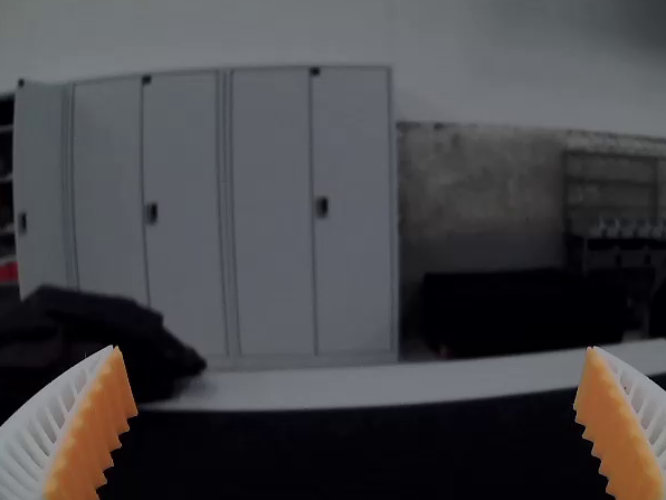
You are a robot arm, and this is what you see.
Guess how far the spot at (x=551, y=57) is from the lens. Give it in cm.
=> approximately 366.2 centimeters
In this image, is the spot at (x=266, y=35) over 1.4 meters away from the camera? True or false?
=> true
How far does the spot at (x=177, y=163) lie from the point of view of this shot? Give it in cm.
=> approximately 216.1 centimeters
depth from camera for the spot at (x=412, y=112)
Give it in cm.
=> approximately 366.1 centimeters
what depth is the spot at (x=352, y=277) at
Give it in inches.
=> approximately 79.9 inches
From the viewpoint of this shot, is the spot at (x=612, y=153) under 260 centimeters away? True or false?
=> false
